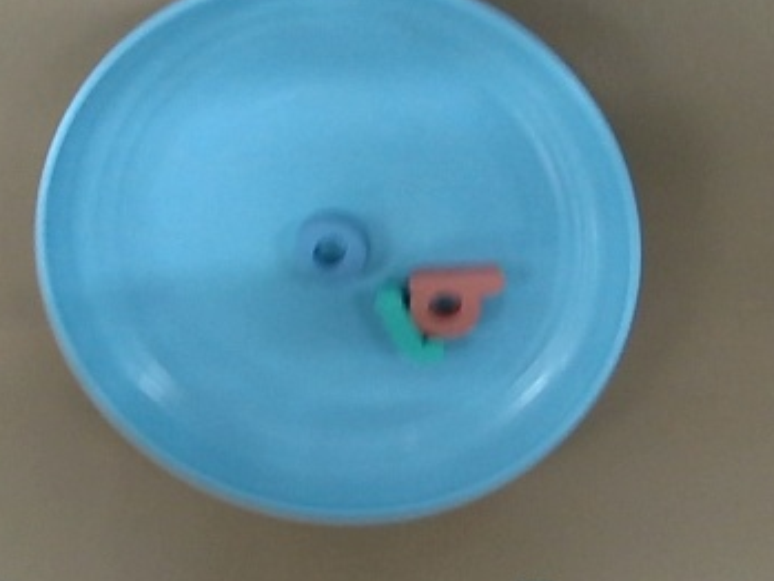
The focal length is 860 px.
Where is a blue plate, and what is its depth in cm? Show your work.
Pixel: (364, 103)
Endpoints: (36, 243), (639, 243)
Apparent size = 639 - 36 = 603 px
Actual size ≈ 19.2 cm
Depth = focal length × actual size / apparent size = 860 × 19.2 / 603 = 27.4 cm
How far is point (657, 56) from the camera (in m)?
0.26
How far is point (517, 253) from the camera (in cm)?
28.8
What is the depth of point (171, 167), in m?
0.29
